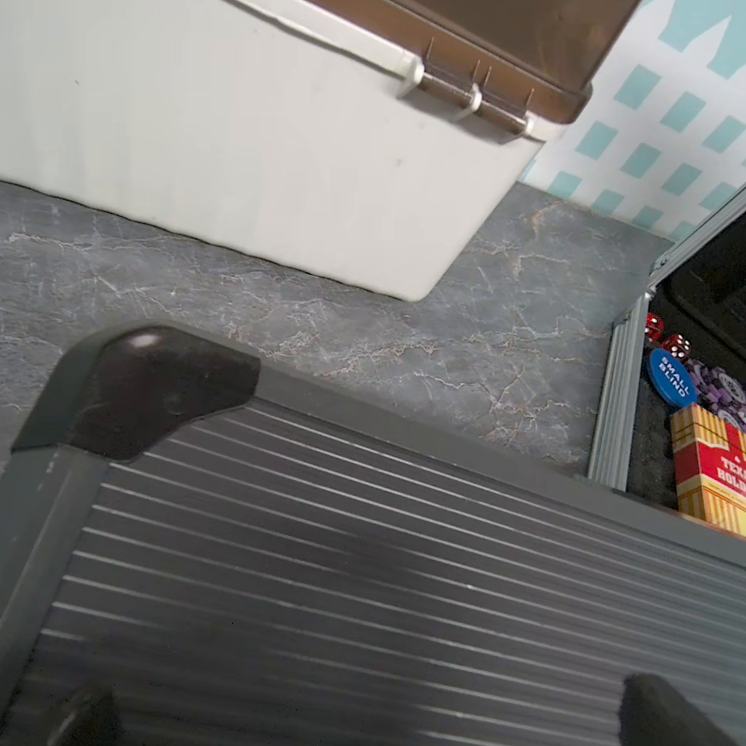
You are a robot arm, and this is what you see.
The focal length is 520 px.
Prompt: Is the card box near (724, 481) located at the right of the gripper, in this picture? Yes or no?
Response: Yes.

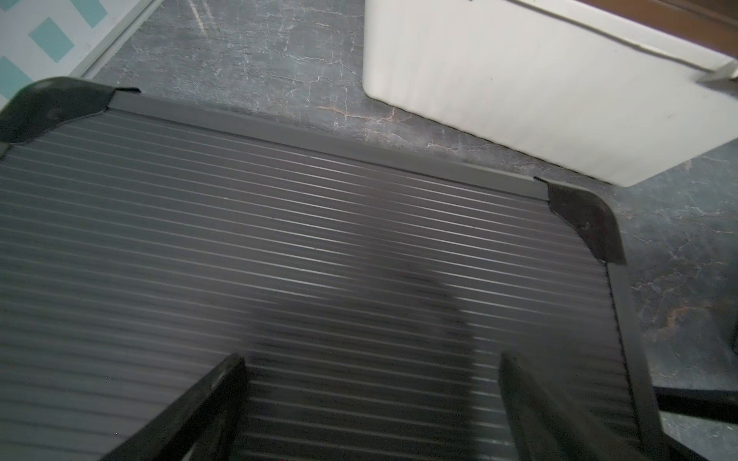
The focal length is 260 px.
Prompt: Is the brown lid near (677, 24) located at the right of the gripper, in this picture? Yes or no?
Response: Yes.

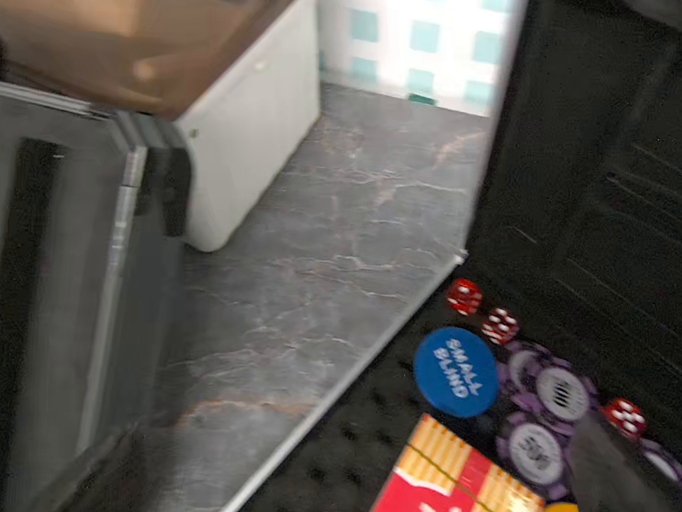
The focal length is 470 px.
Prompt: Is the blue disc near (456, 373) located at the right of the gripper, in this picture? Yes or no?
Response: Yes.

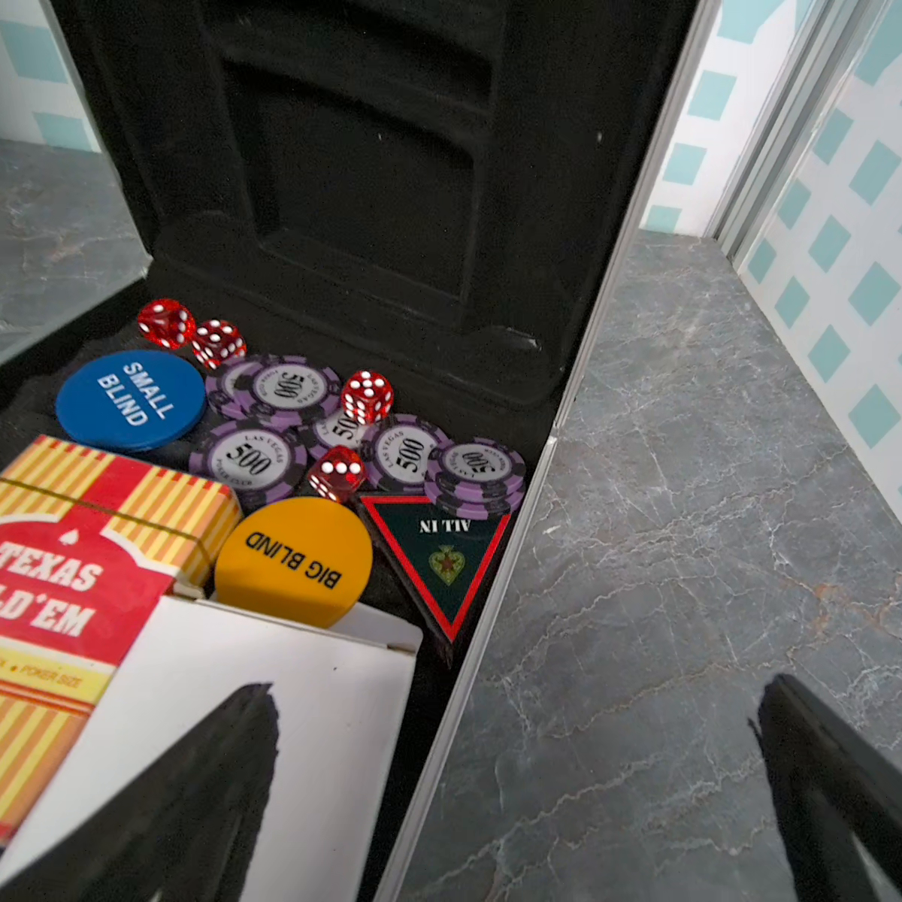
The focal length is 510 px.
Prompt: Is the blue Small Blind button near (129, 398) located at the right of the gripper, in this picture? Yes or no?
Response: No.

